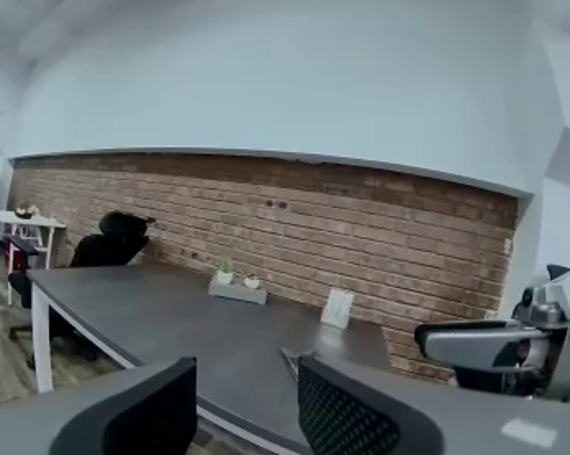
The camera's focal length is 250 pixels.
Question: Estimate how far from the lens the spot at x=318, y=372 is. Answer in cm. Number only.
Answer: 9.5

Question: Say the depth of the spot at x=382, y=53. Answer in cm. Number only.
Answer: 100.0

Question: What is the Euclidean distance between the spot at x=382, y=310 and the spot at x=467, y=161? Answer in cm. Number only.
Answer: 70.2

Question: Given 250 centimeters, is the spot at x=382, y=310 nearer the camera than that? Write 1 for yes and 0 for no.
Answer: 1

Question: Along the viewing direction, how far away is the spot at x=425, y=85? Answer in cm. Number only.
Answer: 94.2

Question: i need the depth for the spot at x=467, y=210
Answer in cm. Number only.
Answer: 97.8

